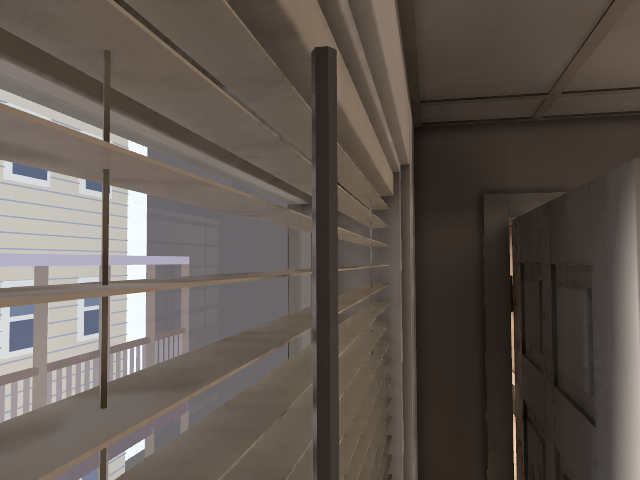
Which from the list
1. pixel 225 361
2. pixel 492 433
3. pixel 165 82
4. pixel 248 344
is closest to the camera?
pixel 165 82

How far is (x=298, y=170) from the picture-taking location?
235 millimetres

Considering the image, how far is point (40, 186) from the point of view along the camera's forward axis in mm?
5749

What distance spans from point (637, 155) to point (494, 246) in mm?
391

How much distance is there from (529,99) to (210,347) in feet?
3.79

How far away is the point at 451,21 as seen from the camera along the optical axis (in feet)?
2.56

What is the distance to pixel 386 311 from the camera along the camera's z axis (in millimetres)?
650

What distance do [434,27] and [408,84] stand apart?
0.806ft

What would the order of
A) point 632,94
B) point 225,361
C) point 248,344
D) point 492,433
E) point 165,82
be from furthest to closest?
1. point 492,433
2. point 632,94
3. point 248,344
4. point 225,361
5. point 165,82

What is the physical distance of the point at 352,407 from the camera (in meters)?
0.35

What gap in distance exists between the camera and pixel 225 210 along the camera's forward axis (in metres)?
0.18

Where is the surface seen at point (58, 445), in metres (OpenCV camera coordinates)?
(-0.038, 0.030, 0.078)

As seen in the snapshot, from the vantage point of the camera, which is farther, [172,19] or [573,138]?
[573,138]

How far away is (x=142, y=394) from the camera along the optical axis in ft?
0.36

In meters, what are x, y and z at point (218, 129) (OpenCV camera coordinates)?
(-0.031, -0.033, 0.162)

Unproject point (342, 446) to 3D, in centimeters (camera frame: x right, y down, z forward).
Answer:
(1.4, 13.0, 33.8)

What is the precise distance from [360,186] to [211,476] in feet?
1.13

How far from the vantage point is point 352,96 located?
312mm

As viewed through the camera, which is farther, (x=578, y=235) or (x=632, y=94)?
(x=632, y=94)

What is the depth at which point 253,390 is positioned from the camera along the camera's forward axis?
0.673ft

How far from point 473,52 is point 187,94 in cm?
86.7

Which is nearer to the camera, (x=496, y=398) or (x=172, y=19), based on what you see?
(x=172, y=19)

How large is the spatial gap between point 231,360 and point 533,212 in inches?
39.31
